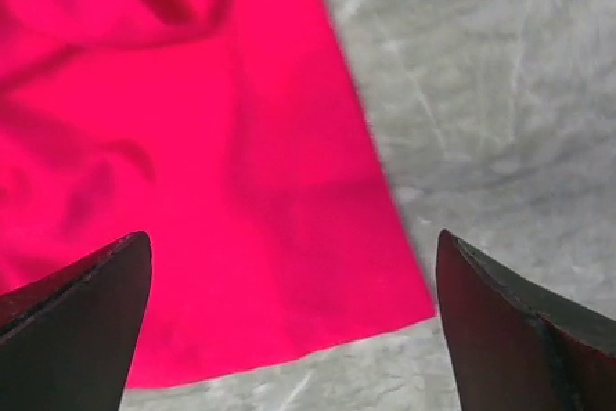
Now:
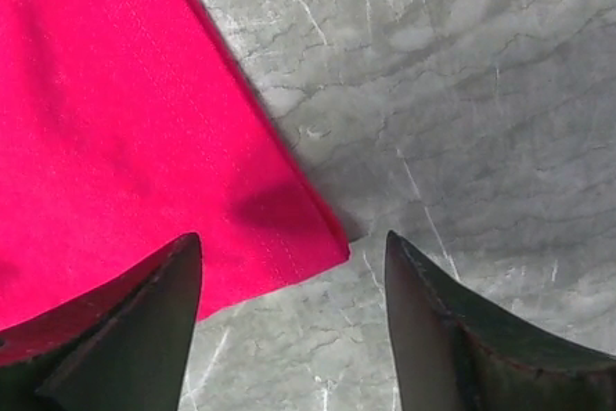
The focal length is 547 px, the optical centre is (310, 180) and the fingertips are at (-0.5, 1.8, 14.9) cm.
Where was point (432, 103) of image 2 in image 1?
[511, 211]
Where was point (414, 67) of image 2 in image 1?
[504, 186]
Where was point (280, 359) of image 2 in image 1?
[349, 401]
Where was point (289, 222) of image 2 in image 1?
[392, 282]
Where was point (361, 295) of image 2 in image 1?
[431, 349]
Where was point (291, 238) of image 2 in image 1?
[387, 293]
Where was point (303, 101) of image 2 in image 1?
[422, 197]
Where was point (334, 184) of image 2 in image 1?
[432, 259]
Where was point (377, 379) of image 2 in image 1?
out of view
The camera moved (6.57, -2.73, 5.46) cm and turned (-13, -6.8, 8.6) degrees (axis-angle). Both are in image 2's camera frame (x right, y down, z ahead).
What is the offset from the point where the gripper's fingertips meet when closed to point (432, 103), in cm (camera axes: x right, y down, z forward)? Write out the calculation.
Same point in image 1: (511, 211)
Lens distortion: small
Without the rotation = (511, 211) rotated by (13, 6.8, -8.6) degrees = (586, 46)
Shift in x = 586 - 432 = 154 px
Pixels from centre = 586 - 310 = 276 px
Depth = (focal length × move right - pixels from centre × move ahead) / shift = (547 × 6.57 - 276 × 5.46) / 154 = (3593.79 - 1506.96) / 154 = 2086.83 / 154 = 13.6 cm
Right of the camera = (x - centre x) × depth / focal length = (432 - 310) × 13.6 / 547 = 3.0 cm
Down from the camera = (y - centre y) × depth / focal length = (103 - 180) × 13.6 / 547 = -1.9 cm
Offset = (right, down, depth) - fingertips = (3.0, -1.9, 13.6) - (-0.5, 1.8, 14.9) = (3.5, -3.7, -1.3) cm
Between the fingers? no
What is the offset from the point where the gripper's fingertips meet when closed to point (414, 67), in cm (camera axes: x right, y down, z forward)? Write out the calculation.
Same point in image 1: (504, 186)
Lens distortion: small
Without the rotation = (504, 186) rotated by (13, 6.8, -8.6) degrees = (577, 20)
Shift in x = 577 - 414 = 163 px
Pixels from centre = 577 - 310 = 267 px
Depth = (focal length × move right - pixels from centre × move ahead) / shift = (547 × 6.57 - 267 × 5.46) / 163 = (3593.79 - 1457.82) / 163 = 2135.97 / 163 = 13.1 cm
Right of the camera = (x - centre x) × depth / focal length = (414 - 310) × 13.1 / 547 = 2.5 cm
Down from the camera = (y - centre y) × depth / focal length = (67 - 180) × 13.1 / 547 = -2.7 cm
Offset = (right, down, depth) - fingertips = (2.5, -2.7, 13.1) - (-0.5, 1.8, 14.9) = (3.0, -4.5, -1.8) cm
Between the fingers? no
